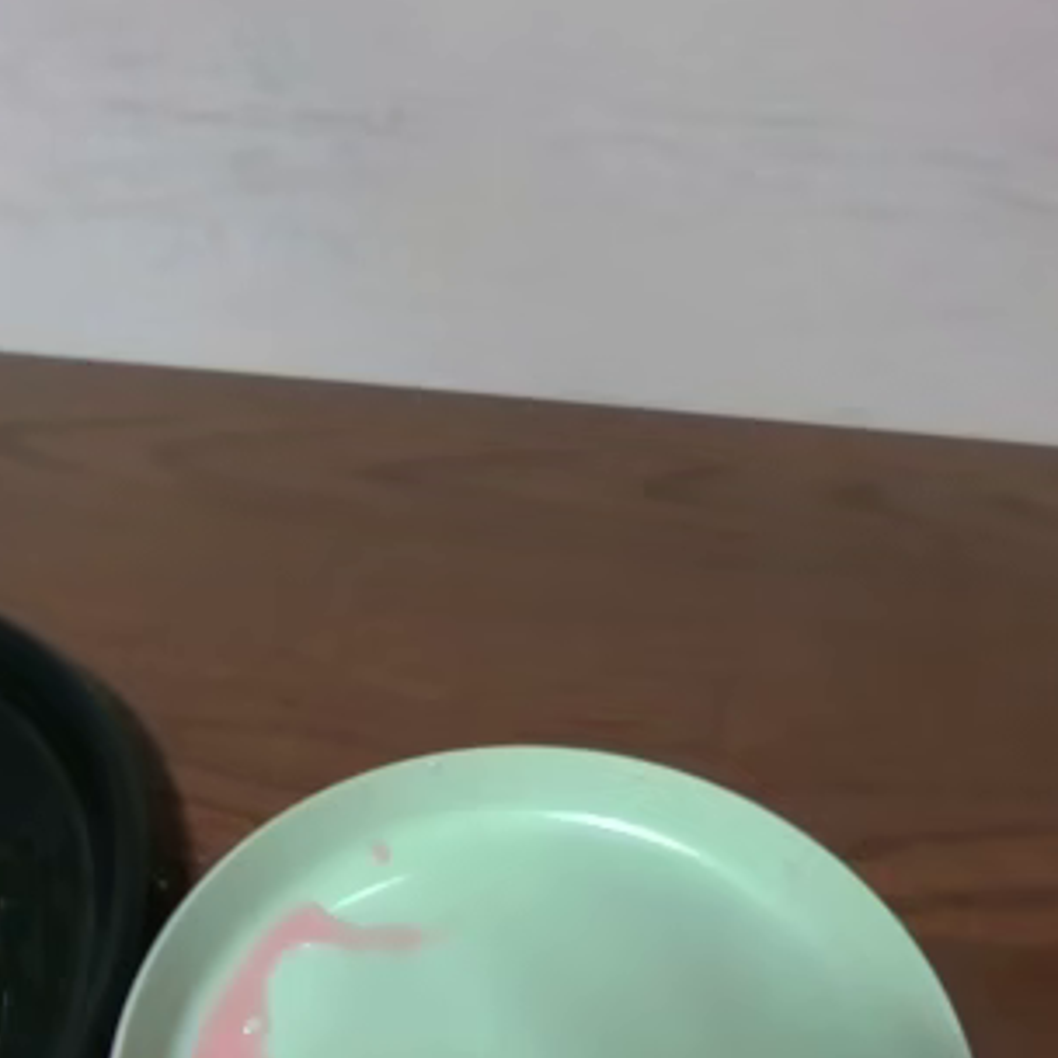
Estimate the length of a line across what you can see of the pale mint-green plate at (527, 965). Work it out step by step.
Real size ≈ 18.3 cm
Opposite edges: (151, 960), (924, 960)
Apparent size = 924 − 151 = 773 px
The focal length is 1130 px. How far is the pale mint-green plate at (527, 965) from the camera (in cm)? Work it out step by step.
Depth = focal length × real size / apparent size = 1130 × 18.3 / 773 = 26.8 cm
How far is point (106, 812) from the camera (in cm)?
32.0
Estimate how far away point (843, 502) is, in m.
0.534
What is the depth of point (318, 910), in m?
0.293
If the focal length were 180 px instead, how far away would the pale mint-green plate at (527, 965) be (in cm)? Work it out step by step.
Depth = focal length × real size / apparent size = 180 × 18.3 / 773 = 4.3 cm
